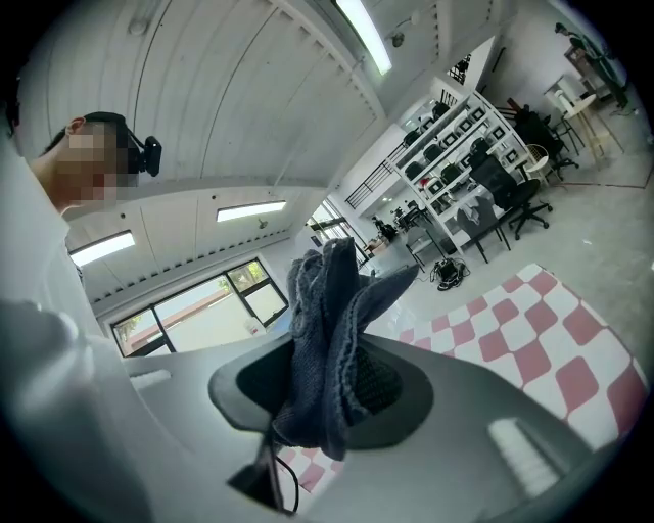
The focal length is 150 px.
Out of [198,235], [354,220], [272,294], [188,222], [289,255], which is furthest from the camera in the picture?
[354,220]

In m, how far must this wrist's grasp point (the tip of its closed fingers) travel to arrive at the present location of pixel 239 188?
2.305

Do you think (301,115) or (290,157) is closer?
(301,115)

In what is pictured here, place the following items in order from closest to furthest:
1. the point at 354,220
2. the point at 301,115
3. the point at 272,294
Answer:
the point at 301,115
the point at 272,294
the point at 354,220

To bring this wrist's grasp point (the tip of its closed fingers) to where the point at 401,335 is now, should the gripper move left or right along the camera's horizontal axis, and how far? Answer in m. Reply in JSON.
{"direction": "right", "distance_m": 0.322}

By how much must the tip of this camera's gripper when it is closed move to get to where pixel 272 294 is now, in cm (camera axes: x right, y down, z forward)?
(-127.5, 92.7, 365.5)

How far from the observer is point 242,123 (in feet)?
4.133

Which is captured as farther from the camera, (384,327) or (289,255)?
(289,255)

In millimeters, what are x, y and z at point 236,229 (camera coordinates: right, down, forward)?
(-1819, -570, 2995)

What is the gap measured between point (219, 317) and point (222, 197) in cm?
241.4

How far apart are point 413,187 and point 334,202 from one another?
20.657 feet

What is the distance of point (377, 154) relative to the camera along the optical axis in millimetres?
6530

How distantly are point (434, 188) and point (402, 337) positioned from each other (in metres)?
2.564

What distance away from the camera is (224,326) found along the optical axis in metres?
2.750

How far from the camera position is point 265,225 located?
9.064 ft

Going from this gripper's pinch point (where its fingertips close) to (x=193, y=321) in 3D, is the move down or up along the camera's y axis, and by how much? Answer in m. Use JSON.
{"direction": "down", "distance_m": 1.257}

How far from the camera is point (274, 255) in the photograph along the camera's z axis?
161.40 inches

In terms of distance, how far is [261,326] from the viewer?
2.695 metres

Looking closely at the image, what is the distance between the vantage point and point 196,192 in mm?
1426

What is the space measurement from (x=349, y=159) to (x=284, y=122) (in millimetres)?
1956

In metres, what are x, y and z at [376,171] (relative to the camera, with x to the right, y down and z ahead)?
(2.713, -4.298, 6.975)

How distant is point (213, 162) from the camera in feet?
4.724

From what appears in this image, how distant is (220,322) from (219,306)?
0.342 meters

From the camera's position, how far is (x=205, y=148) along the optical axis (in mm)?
1227

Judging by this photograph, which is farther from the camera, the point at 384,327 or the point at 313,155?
the point at 313,155

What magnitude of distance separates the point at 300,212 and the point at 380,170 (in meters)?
5.346

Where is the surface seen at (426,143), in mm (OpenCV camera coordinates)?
(1824, -1982, 2045)
